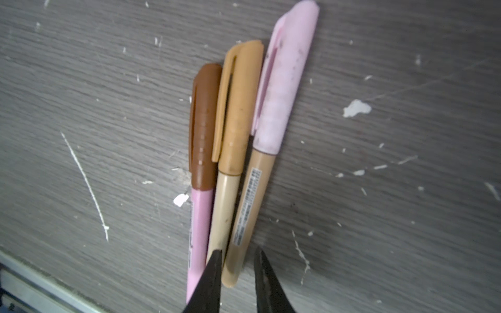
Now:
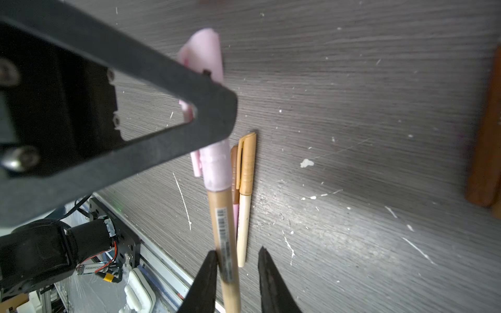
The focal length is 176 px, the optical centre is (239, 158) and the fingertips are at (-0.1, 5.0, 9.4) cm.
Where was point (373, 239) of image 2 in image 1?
[451, 236]
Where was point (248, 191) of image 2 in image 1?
[234, 168]
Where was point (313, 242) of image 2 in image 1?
[347, 247]
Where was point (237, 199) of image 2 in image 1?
[209, 182]
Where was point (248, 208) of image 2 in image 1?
[232, 199]
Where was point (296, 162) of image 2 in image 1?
[335, 106]
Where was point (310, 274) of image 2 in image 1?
[334, 294]
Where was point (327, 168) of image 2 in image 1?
[396, 118]
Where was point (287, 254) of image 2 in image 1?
[298, 269]
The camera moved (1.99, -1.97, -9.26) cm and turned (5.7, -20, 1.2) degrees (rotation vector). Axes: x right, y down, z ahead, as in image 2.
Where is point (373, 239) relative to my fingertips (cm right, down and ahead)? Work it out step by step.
Same point in image 1: (451, 236)
Lens distortion: small
Corrected for the turn = (451, 236) rotated by (-5.7, 20, -1.2) degrees = (780, 337)
Disparity in x = 780 − 373 = 407 px
Pixels from centre = 780 − 239 = 541 px
Depth = (focal length × move right − pixels from centre × move ahead) / disparity = (176 × 1.99 − 541 × (-9.26)) / 407 = (350.24 − (-5009.66)) / 407 = 5359.9 / 407 = 13.2 cm
Right of the camera ≈ 10.1 cm
Down from the camera ≈ 5.7 cm
From the fingertips = (right, down, depth) − fingertips = (10.1, 5.7, 13.2) − (-0.1, 5.0, 9.4) = (10.2, 0.7, 3.8) cm
Is that point where the fingertips would close? no
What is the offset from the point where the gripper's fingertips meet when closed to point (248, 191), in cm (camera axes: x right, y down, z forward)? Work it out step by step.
Same point in image 1: (234, 168)
Lens distortion: small
Corrected for the turn = (234, 168) rotated by (-5.7, 20, -1.2) degrees = (298, 186)
Disparity in x = 298 − 248 = 50 px
Pixels from centre = 298 − 239 = 59 px
Depth = (focal length × move right − pixels from centre × move ahead) / disparity = (176 × 1.99 − 59 × (-9.26)) / 50 = (350.24 − (-546.34)) / 50 = 896.58 / 50 = 17.9 cm
Right of the camera ≈ 0.8 cm
Down from the camera ≈ 3.2 cm
From the fingertips = (right, down, depth) − fingertips = (0.8, 3.2, 17.9) − (-0.1, 5.0, 9.4) = (0.9, -1.8, 8.5) cm
Is that point where the fingertips would close? no
